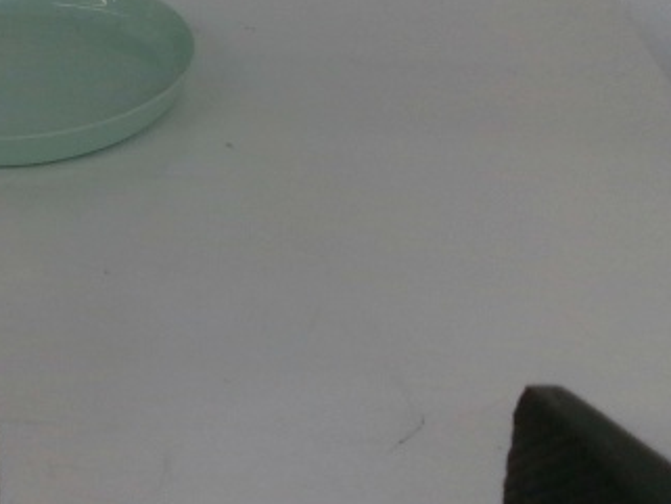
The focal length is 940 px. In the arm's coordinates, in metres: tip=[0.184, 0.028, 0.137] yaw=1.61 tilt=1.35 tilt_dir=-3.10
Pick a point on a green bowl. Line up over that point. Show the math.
Green bowl: at (3, 67)
Where the gripper would land: below the image
Error right in the image: about -0.112 m
Error up in the image: about 0.361 m
Image right, in the arm's axes = (cos(yaw), sin(yaw)) = (cos(1.61), sin(1.61)) = (-0.039, 0.999)
Image up, in the arm's axes = (-sin(yaw), cos(yaw)) = (-0.999, -0.039)
Move = error right * image right + error up * image up = -0.112 * (-0.039, 0.999) + 0.361 * (-0.999, -0.039) = (-0.356, -0.126) m
Target = tip + move = (0.184, 0.028) + (-0.356, -0.126) = (-0.172, -0.098) m
Length of the move = sqrt((-0.356)^2 + (-0.126)^2) = 0.378 m
Lined up before moving (within 0.02 m)? 0.378 >= 0.02, so no
